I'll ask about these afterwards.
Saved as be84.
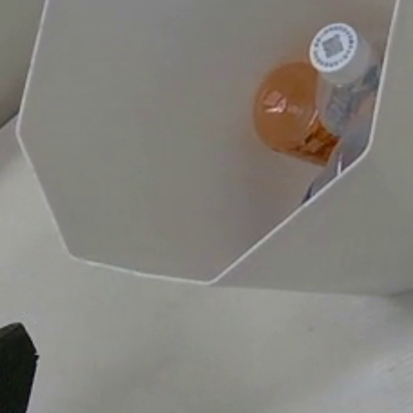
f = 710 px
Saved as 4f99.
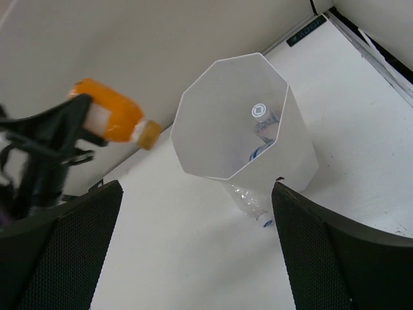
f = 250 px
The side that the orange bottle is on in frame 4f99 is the left.
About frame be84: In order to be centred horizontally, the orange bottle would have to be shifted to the left.
